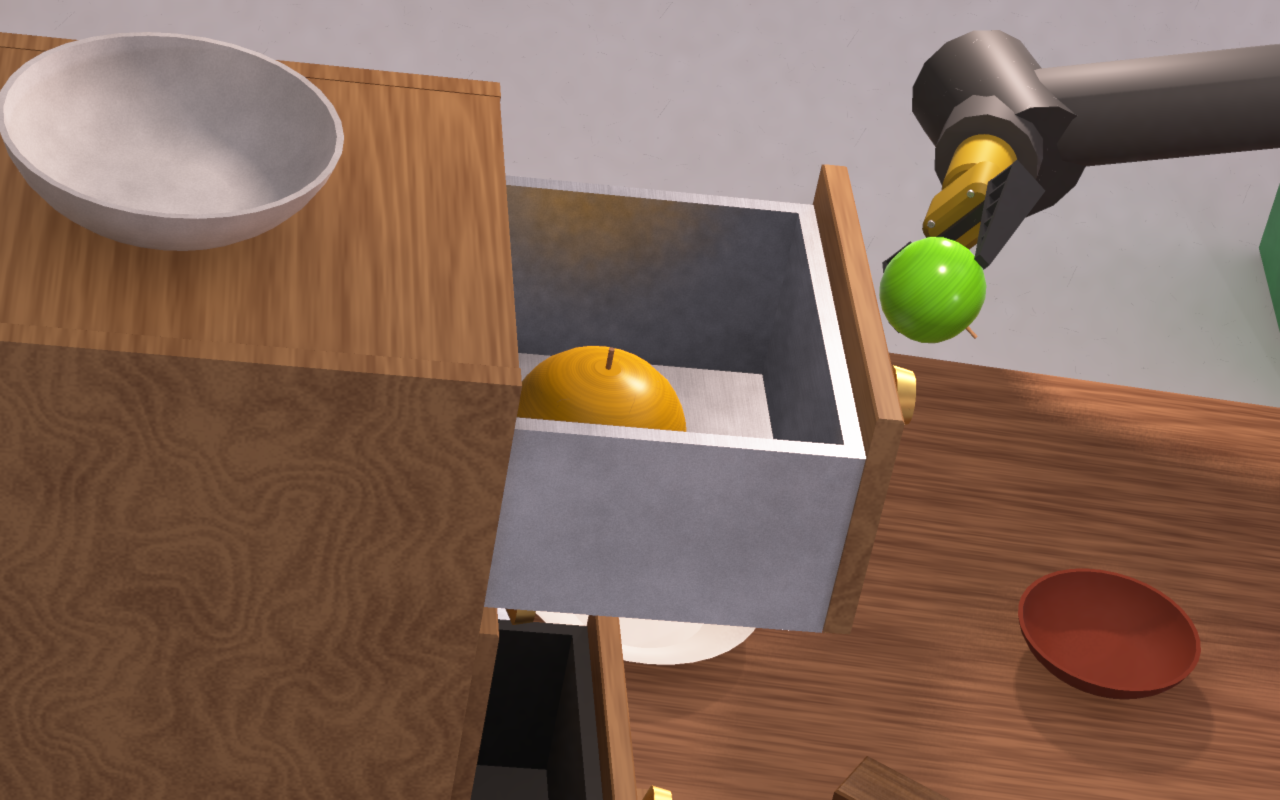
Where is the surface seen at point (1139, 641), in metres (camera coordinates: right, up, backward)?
(0.321, -0.155, -2.123)

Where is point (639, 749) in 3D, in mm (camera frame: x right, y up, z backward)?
(0, -209, -1971)

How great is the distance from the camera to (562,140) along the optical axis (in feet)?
12.43

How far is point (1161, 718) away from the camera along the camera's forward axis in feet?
6.80

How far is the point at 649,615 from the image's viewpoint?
1424mm

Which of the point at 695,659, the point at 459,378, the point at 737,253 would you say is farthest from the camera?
the point at 695,659

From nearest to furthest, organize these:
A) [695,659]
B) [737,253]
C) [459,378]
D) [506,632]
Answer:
1. [459,378]
2. [737,253]
3. [506,632]
4. [695,659]

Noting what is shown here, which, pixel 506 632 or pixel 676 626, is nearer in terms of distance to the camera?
pixel 506 632

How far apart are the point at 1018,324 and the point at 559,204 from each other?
7.109 feet

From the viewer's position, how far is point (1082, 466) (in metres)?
2.28

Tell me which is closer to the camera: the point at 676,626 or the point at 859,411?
the point at 859,411

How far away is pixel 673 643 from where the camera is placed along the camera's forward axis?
2.05 m

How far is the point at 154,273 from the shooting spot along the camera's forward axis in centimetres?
134.3

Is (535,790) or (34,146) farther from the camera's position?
(535,790)

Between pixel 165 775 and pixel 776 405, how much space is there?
33.1 cm

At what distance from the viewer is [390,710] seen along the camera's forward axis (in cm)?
141.9

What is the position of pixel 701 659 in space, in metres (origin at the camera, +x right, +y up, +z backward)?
(0.038, -0.158, -2.014)

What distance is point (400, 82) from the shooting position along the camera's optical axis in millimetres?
1492

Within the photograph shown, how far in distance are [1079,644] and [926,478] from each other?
18.4 cm

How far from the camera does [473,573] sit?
1.38 meters

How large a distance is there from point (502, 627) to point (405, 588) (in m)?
0.29

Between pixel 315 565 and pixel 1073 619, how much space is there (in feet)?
2.85

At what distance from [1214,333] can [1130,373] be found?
14.8 cm
